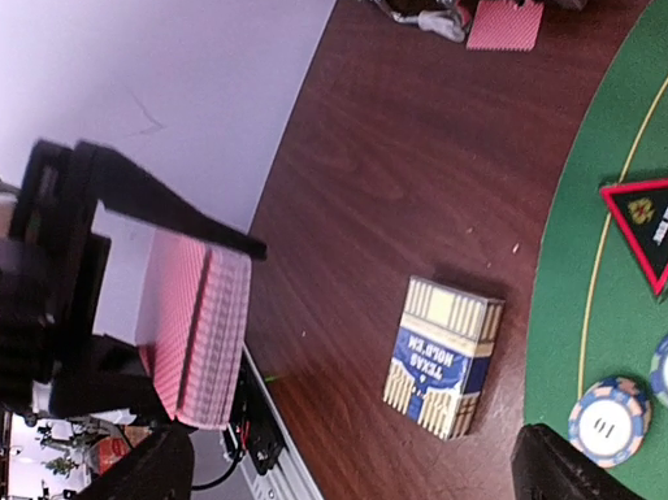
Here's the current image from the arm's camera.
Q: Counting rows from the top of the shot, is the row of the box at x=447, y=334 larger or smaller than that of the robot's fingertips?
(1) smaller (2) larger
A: (1) smaller
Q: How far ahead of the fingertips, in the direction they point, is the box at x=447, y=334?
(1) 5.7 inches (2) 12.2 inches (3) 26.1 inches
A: (1) 5.7 inches
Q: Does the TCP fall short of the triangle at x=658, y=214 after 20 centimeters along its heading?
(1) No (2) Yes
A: (1) No
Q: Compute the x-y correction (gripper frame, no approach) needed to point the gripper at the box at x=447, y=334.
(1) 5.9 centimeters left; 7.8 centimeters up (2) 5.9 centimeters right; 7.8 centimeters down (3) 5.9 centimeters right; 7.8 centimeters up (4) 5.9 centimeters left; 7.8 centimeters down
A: (2) 5.9 centimeters right; 7.8 centimeters down
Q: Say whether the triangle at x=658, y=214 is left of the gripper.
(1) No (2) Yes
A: (1) No
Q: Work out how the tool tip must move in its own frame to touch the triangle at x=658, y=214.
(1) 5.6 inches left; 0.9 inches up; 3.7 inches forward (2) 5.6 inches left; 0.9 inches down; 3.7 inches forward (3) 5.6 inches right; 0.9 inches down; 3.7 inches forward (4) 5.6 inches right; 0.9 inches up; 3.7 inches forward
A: (4) 5.6 inches right; 0.9 inches up; 3.7 inches forward
